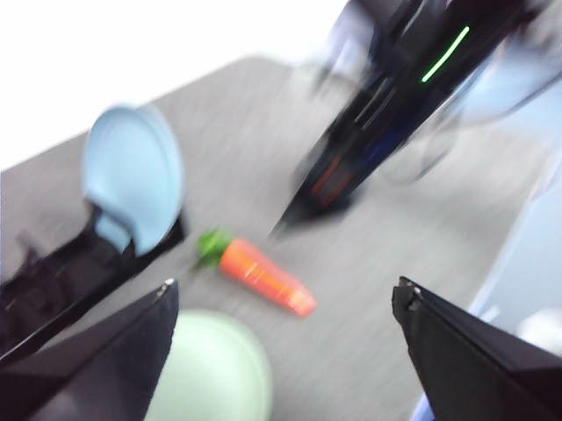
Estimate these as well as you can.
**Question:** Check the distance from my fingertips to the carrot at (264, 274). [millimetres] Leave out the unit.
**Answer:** 397

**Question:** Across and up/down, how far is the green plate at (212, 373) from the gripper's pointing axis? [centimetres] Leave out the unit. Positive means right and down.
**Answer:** (-8.4, 25.4)

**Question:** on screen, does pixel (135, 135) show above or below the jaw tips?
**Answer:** above

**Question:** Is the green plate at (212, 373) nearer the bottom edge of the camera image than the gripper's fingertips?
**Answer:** yes

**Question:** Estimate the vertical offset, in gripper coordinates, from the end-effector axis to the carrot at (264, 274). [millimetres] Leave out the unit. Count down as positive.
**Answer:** 191

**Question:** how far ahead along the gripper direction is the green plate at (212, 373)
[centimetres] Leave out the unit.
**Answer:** 24.0

